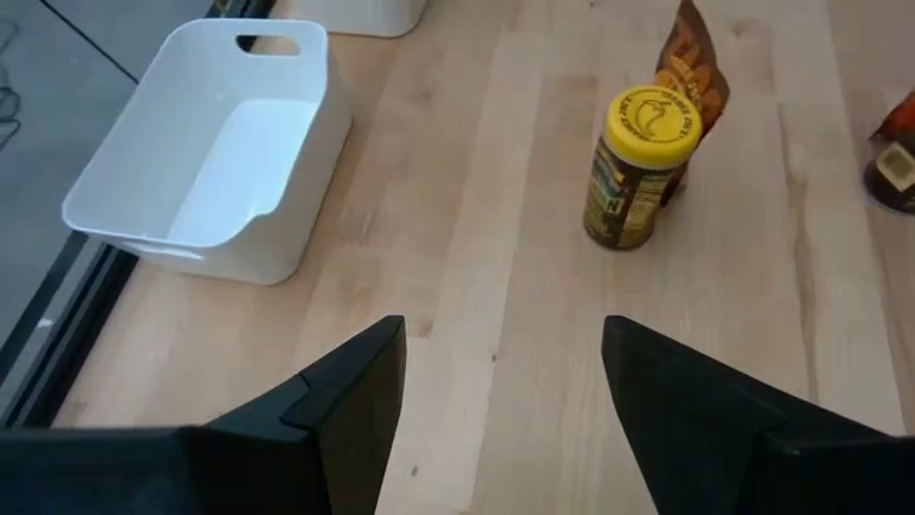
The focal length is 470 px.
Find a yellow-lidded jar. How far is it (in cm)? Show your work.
Position in the image: (652, 128)
Edge pixels: (595, 153), (670, 178)
Apparent size = √((670 − 595)² + (178 − 153)²) = 79 px
Real size ≈ 4.3 cm
Distance from the camera = focal length × real size / apparent size = 470 × 4.3 / 79 = 25.6 cm
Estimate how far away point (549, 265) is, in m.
0.329
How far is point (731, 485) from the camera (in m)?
0.063
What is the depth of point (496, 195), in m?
0.360
